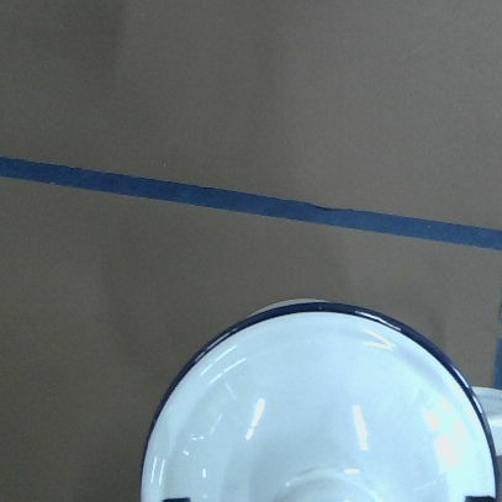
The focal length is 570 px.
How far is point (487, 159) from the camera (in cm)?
28.2
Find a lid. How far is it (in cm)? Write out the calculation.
Pixel: (317, 402)
Opposite edges: (163, 402), (476, 402)
Apparent span = 476 - 163 = 313 px
Real span ≈ 9.6 cm
Distance from the camera = focal length · real span / apparent span = 570 · 9.6 / 313 = 17.5 cm
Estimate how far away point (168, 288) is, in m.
0.277
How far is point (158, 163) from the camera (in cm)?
28.1
